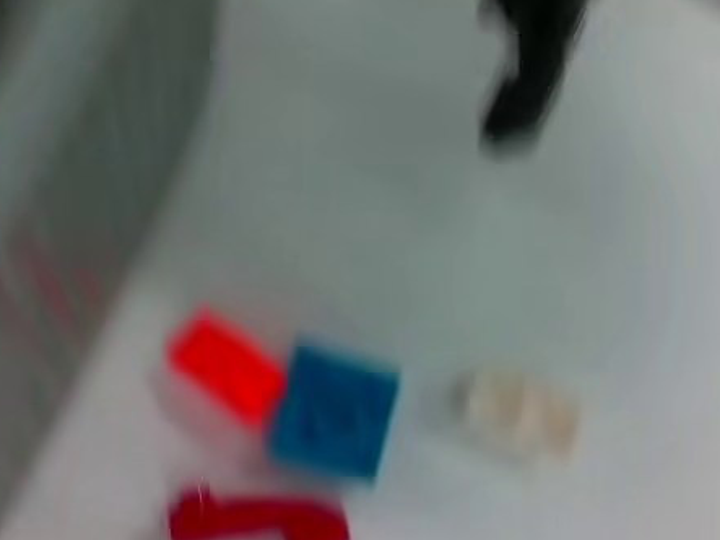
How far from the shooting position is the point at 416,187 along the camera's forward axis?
11.86 inches

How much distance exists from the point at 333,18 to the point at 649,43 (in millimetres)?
103

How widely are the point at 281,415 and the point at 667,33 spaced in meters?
0.179

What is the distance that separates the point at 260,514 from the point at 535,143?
14.1 centimetres

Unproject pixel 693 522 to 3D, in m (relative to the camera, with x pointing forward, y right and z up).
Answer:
(0.291, 0.094, -0.072)

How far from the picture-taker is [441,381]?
0.288 meters

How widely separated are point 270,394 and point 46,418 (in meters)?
0.059

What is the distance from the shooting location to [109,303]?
26.9 cm

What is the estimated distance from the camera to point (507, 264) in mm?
300

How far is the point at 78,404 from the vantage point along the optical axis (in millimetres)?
267

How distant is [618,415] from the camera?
29.5 centimetres

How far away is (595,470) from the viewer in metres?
0.290

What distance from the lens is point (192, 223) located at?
0.938ft

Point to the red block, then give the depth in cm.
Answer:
[225, 365], 26.2 cm

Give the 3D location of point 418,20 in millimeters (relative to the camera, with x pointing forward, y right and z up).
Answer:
(315, 18, 79)

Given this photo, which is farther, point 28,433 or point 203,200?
point 203,200

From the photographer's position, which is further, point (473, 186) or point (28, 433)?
point (473, 186)
